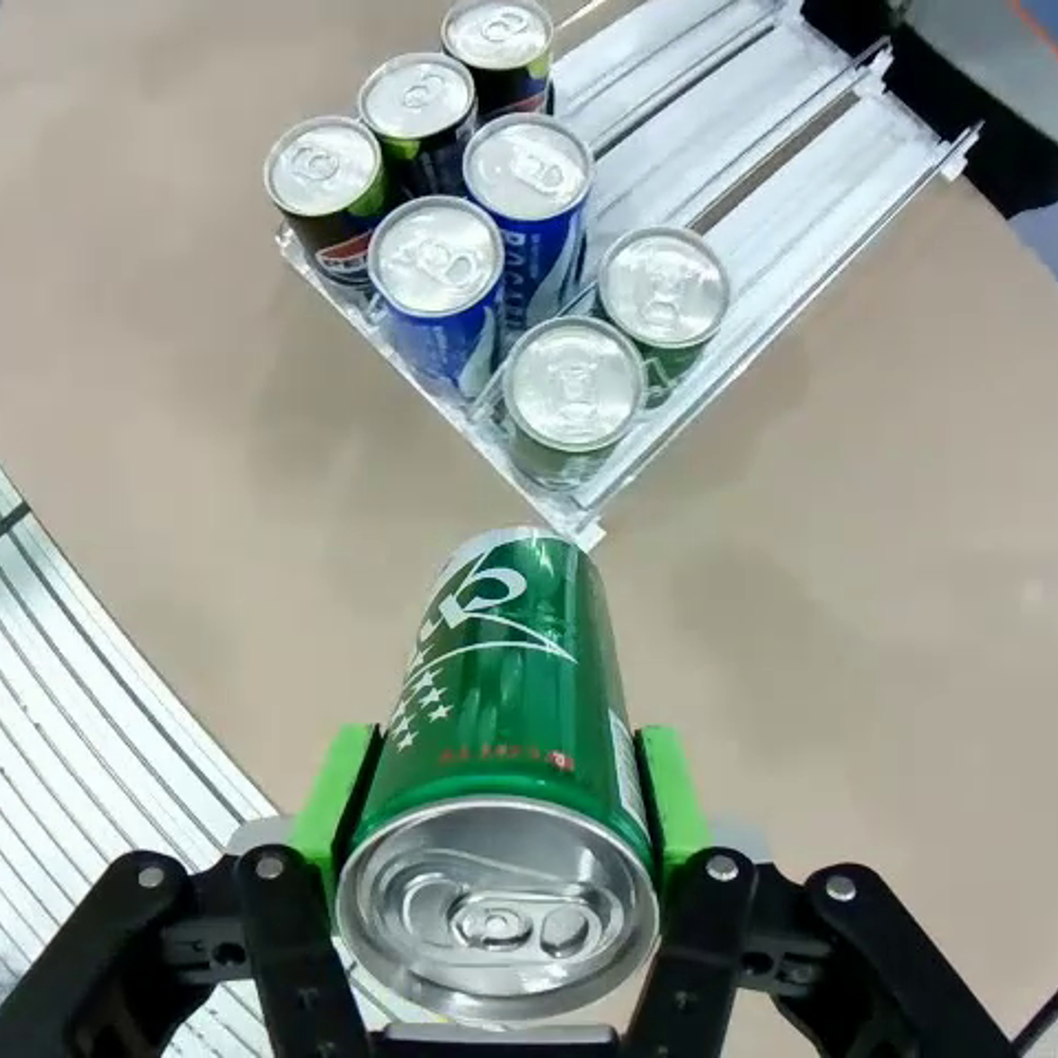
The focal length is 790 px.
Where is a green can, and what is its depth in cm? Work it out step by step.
Position in the image: (503, 686)
Edges: (373, 769), (640, 779)
Size in the image = √((640 − 373)² + (779 − 769)²) = 267 px
Actual size ≈ 4.1 cm
Depth = focal length × actual size ÷ size in the image = 790 × 4.1 ÷ 267 = 12.1 cm
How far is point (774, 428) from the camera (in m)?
0.42
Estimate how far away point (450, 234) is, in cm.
29.0
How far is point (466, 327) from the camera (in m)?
0.31
